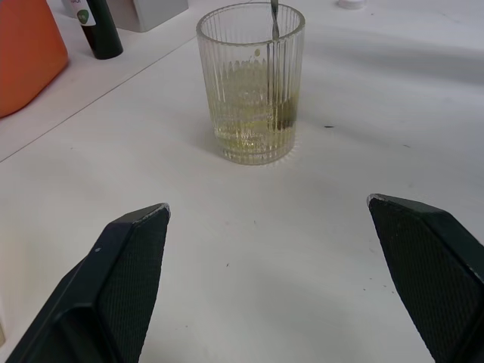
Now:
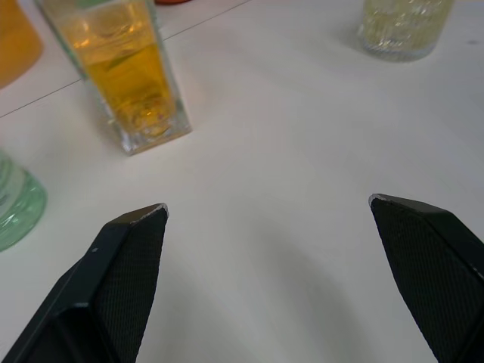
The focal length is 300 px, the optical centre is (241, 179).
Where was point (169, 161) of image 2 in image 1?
out of view
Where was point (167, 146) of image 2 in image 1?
out of view
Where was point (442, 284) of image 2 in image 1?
on the gripper
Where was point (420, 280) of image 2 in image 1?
on the gripper
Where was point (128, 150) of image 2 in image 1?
out of view
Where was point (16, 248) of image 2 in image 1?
out of view
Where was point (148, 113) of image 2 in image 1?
out of view
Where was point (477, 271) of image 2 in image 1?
on the gripper
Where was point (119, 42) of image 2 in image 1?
out of view
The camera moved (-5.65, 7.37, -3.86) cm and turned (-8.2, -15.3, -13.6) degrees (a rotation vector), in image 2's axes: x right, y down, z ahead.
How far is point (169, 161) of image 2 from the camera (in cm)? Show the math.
In image 1: out of view, so can't triangulate
Estimated depth ~ 22.0 cm
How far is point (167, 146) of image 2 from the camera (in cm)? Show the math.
In image 1: out of view, so can't triangulate
Estimated depth ~ 22.9 cm
